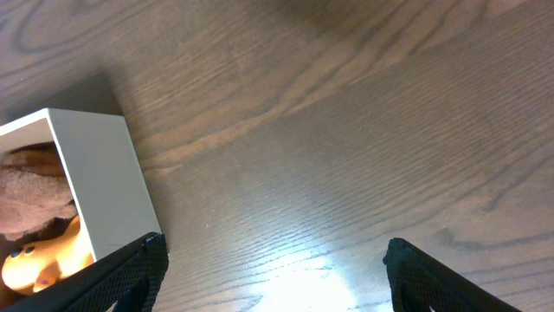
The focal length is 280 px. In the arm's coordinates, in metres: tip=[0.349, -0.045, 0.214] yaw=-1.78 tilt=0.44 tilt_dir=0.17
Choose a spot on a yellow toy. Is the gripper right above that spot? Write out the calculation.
Yellow toy: pixel (43, 263)
Spot straight below the gripper: (310, 181)
Error right in the image ~ -0.286 m
Error up in the image ~ -0.089 m
Image right, in the arm's axes = (cos(yaw), sin(yaw)) = (cos(-1.78), sin(-1.78)) = (-0.208, -0.978)
Image up, in the arm's axes = (-sin(yaw), cos(yaw)) = (0.978, -0.208)
Move = error right * image right + error up * image up = -0.286 * (-0.208, -0.978) + (-0.089) * (0.978, -0.208) = (-0.028, 0.298) m
Goal = tip + move = (0.349, -0.045) + (-0.028, 0.298) = (0.321, 0.253) m
Distance to move = sqrt((-0.028)**2 + 0.298**2) = 0.299 m
Lined up (within 0.02 m)? 0.299 >= 0.02, so no
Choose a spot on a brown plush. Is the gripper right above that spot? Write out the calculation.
Brown plush: pixel (35, 191)
Spot straight below the gripper: (310, 181)
Error right in the image ~ -0.296 m
Error up in the image ~ -0.011 m
Image right, in the arm's axes = (cos(yaw), sin(yaw)) = (cos(-1.78), sin(-1.78)) = (-0.208, -0.978)
Image up, in the arm's axes = (-sin(yaw), cos(yaw)) = (0.978, -0.208)
Move = error right * image right + error up * image up = -0.296 * (-0.208, -0.978) + (-0.011) * (0.978, -0.208) = (0.051, 0.292) m
Goal = tip + move = (0.349, -0.045) + (0.051, 0.292) = (0.400, 0.247) m
Distance to move = sqrt(0.051**2 + 0.292**2) = 0.296 m
Lined up (within 0.02 m)? 0.296 >= 0.02, so no
